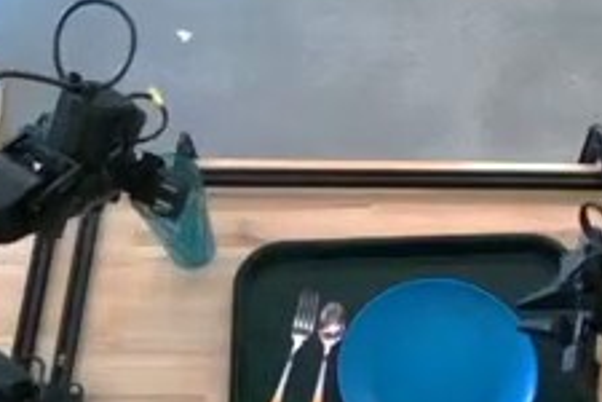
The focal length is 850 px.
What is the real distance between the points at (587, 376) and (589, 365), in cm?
1.2
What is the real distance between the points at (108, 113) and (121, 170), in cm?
11.4
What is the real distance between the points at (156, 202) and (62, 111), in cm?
16.8
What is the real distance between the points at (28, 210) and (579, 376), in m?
0.541
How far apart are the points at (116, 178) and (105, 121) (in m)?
0.100
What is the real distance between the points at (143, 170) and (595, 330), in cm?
51.8
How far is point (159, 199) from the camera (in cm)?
93.3
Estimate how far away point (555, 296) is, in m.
0.929
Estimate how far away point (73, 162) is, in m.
0.794
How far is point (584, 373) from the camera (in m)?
0.842
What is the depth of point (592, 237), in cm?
91.6
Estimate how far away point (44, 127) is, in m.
0.919
